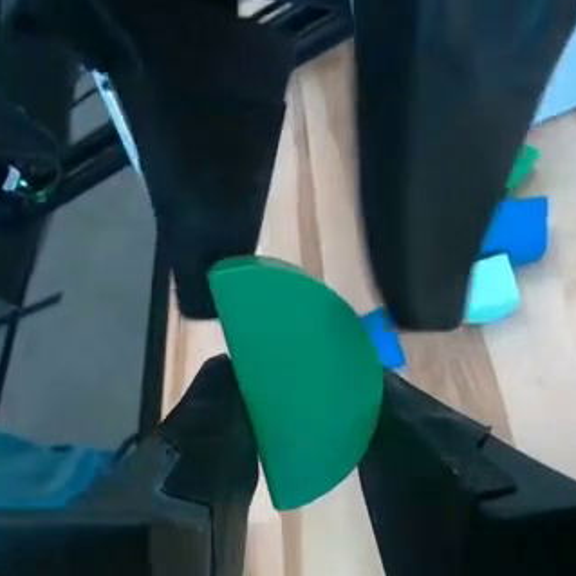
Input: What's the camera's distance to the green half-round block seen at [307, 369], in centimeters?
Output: 9 centimeters or so.
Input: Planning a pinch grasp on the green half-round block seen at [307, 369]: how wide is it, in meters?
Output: Around 0.02 meters, I'd say.
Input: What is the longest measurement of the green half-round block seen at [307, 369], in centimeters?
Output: close to 4 centimeters
